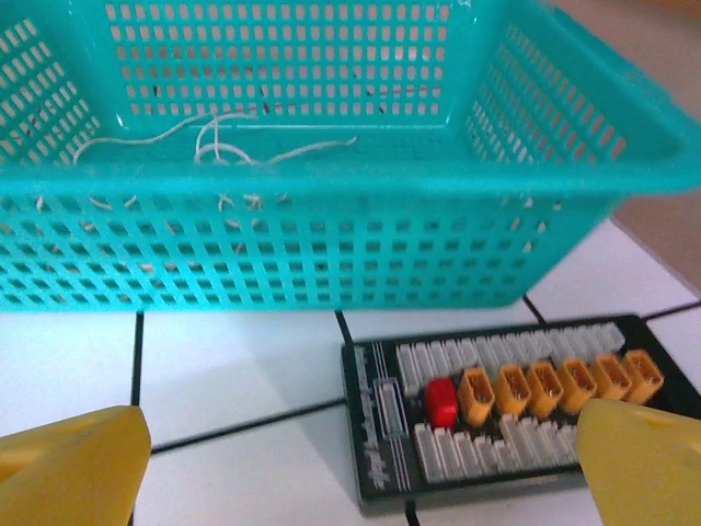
**i need the depth for the teal basket located at <330, 235>
Roughly is fine.**
I'd say 0.16 metres.

**Depth reading at pixel <646, 87>? Roughly is fine.**
Roughly 0.18 metres from the viewpoint.

**Do you think pixel <498, 59> or the black connector board located at <500, 422> is closer to the camera?**
Closer: the black connector board located at <500, 422>

**How far is pixel <616, 480> from me, looking through this camera? Roughly is fine.**
The camera is 0.08 metres from pixel <616, 480>.

**Does the camera see pixel <602, 369> from a shorter distance than pixel <551, 53>? Yes or no?**
yes

**Pixel <468, 393> or pixel <576, 172>: which one is nearer the camera?**
The closer one is pixel <576, 172>.

